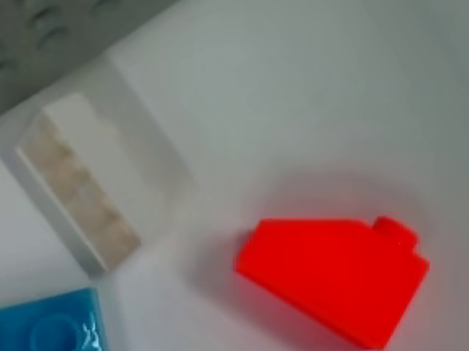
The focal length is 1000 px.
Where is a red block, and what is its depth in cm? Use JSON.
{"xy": [353, 273], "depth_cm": 18.1}
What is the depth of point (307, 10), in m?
0.20
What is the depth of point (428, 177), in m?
0.20
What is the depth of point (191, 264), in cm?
19.4
